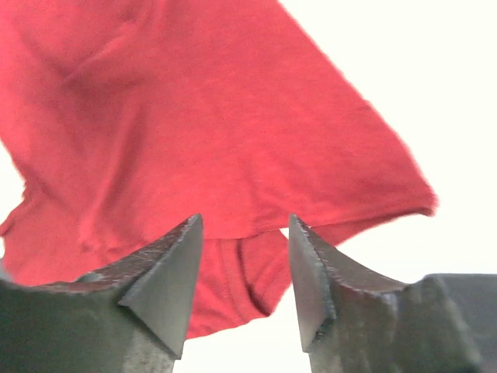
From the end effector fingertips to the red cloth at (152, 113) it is 182 millimetres.
